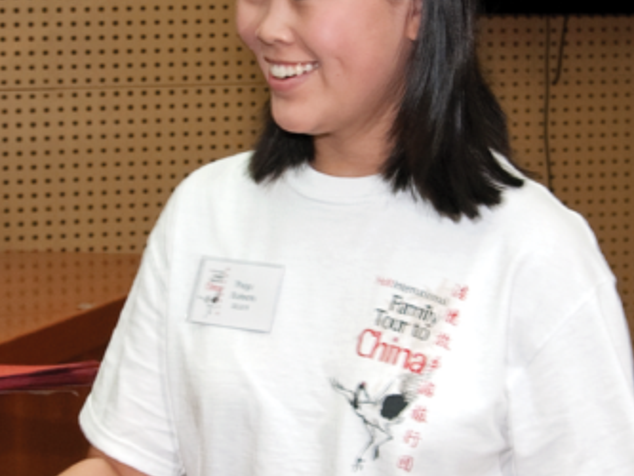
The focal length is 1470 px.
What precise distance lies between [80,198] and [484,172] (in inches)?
107

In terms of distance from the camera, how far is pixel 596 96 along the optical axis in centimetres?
491

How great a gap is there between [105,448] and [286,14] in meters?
0.60

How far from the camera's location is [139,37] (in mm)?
4323

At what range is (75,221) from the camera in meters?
4.33

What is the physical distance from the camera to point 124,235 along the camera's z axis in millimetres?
4394

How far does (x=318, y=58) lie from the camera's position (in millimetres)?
1768

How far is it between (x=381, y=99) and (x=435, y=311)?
287mm

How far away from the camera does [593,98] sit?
491cm

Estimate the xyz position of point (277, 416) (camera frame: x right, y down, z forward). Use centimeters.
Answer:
(-5, 21, 170)

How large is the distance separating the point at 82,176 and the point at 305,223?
2.62 m

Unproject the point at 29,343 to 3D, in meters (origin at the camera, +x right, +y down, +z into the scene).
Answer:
(-0.58, 0.21, 2.94)

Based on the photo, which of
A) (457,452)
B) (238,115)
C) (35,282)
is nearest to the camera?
(457,452)

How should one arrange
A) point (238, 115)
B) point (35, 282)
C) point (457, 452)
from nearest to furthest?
point (457, 452) < point (35, 282) < point (238, 115)

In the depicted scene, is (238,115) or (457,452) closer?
(457,452)

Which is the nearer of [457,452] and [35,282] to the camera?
[457,452]

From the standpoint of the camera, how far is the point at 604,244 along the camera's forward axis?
4.99 meters

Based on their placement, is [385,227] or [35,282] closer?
[385,227]

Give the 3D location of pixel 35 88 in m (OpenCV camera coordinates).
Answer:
(-0.82, -0.44, 4.24)

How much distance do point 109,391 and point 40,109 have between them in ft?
8.21

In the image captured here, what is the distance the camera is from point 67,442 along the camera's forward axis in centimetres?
327

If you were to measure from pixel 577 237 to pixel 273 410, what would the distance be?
15.9 inches

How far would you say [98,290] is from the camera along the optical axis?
3.57 metres
